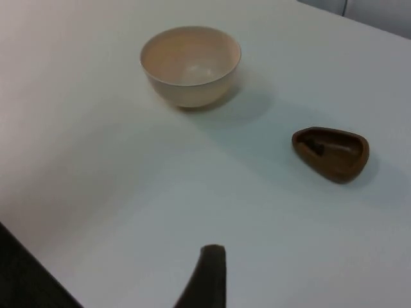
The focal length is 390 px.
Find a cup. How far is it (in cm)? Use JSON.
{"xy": [330, 153], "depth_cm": 50.9}
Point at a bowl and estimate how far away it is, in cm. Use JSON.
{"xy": [191, 64], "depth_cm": 63.0}
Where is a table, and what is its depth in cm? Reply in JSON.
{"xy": [77, 244], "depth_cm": 43.9}
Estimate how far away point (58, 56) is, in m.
0.68
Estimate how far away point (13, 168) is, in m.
0.52
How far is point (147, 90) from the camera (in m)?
0.61
